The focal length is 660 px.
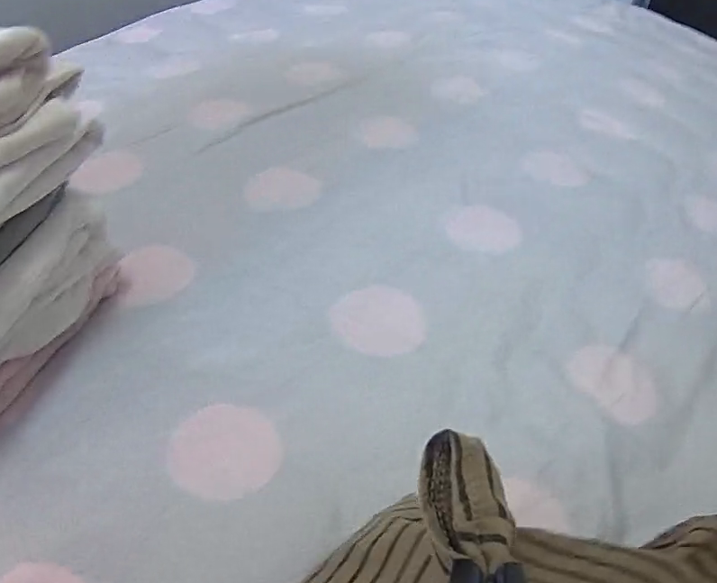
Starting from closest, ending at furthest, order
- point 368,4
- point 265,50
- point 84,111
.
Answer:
point 84,111 → point 265,50 → point 368,4

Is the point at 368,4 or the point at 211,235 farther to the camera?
the point at 368,4

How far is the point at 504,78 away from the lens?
0.84 m

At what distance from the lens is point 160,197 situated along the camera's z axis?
0.60m

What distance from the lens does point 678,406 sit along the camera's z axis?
17.51 inches

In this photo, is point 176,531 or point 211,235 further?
point 211,235

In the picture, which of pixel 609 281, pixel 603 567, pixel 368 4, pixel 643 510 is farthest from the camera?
pixel 368 4

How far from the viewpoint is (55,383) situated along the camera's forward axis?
437 mm

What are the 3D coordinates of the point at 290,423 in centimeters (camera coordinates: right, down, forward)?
(-4.3, 8.1, 41.9)

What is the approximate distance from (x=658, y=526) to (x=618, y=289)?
22.6 centimetres

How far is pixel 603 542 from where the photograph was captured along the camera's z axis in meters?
0.36

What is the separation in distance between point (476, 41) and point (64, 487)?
813 mm

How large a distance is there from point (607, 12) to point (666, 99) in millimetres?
391

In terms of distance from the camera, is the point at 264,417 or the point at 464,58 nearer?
the point at 264,417

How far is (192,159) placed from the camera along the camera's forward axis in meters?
0.65

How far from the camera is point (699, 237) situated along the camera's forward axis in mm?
612

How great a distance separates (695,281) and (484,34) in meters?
0.57

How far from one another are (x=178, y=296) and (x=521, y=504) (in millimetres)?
291

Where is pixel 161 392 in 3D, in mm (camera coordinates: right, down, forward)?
(-132, 62, 434)

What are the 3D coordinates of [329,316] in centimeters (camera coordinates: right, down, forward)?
(-2.1, 1.8, 49.2)

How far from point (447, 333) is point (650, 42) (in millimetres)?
850

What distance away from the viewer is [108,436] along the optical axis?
406mm

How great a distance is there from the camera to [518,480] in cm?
39.2
